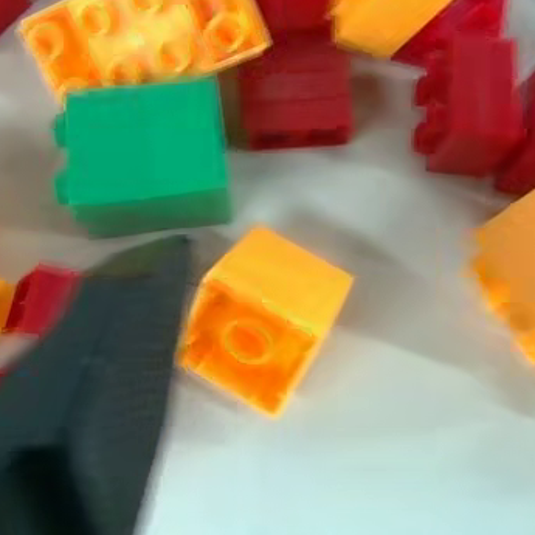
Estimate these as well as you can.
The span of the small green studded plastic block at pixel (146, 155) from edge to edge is 3.7 centimeters.
